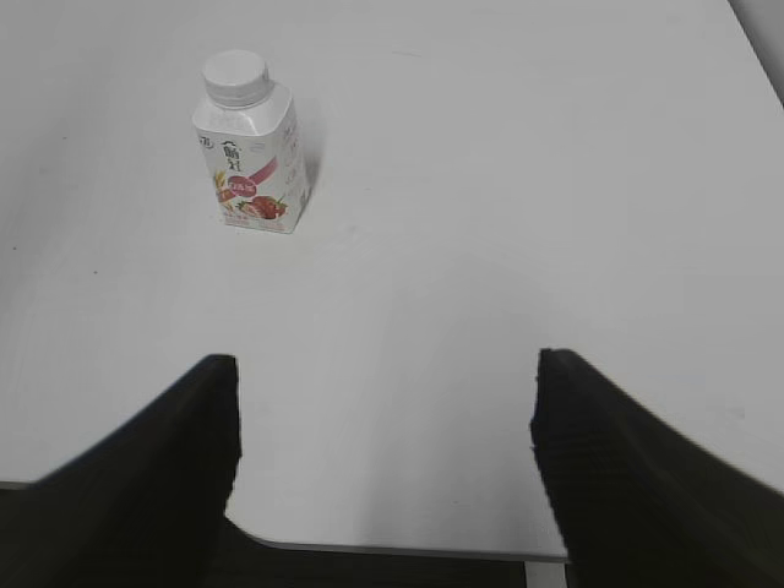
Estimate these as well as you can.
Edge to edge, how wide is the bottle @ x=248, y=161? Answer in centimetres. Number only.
6.4

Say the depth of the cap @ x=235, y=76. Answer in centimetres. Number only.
36.0

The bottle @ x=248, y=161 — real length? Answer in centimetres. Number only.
12.9

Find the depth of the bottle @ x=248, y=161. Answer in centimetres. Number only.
38.5

